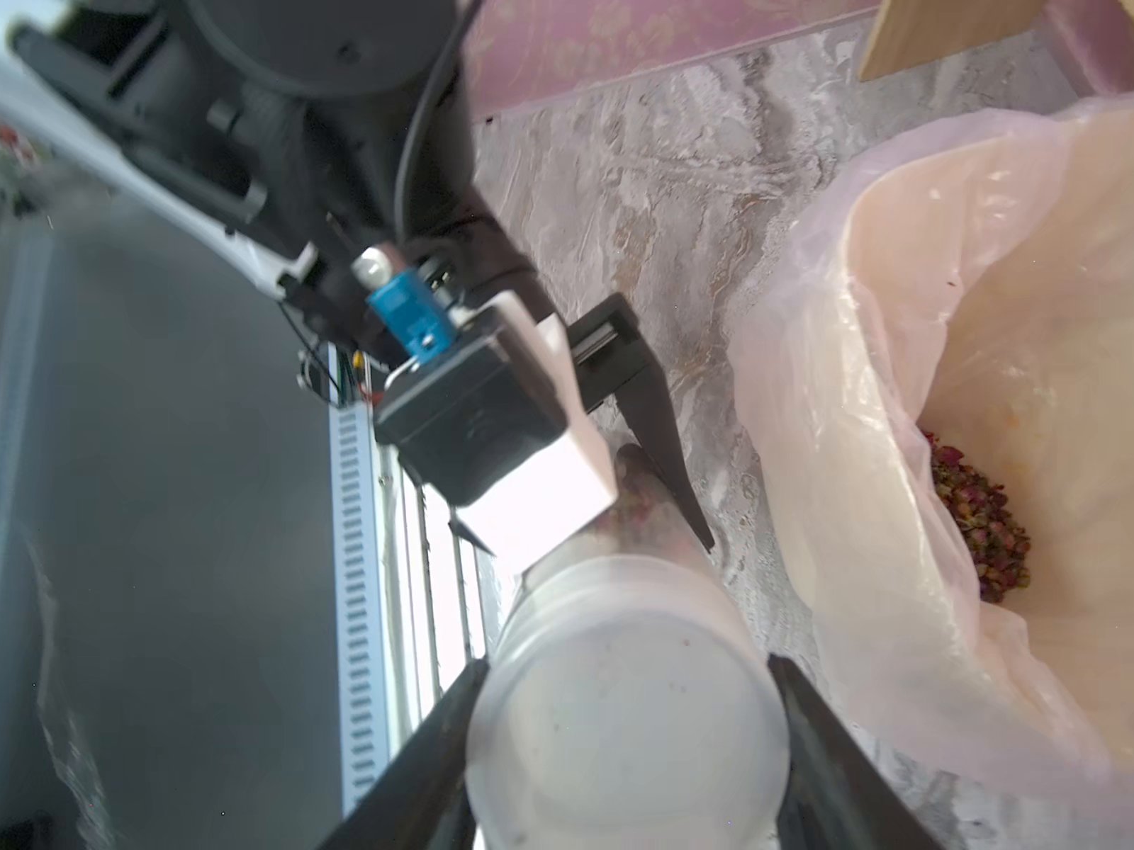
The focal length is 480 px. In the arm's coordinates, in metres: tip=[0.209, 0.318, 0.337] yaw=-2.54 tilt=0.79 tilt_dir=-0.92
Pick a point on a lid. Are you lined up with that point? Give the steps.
Lid: pixel (626, 744)
Going straight down, the gripper lands at: (625, 689)
Gap right in the picture: about 0.001 m
Gap up in the picture: about -0.004 m
Picture right, in the arm's axes = (cos(yaw), sin(yaw)) = (cos(-2.54), sin(-2.54)) = (-0.824, -0.566)
Picture up, in the arm's axes = (-sin(yaw), cos(yaw)) = (0.566, -0.824)
Move = gap right * picture right + gap up * picture up = 0.001 * (-0.824, -0.566) + (-0.004) * (0.566, -0.824) = (-0.003, 0.003) m
Goal = tip + move = (0.209, 0.318) + (-0.003, 0.003) = (0.206, 0.321) m
Distance to move = sqrt((-0.003)^2 + 0.003^2) = 0.004 m
Lined up (within 0.02 m)? 0.004 < 0.02, so yes
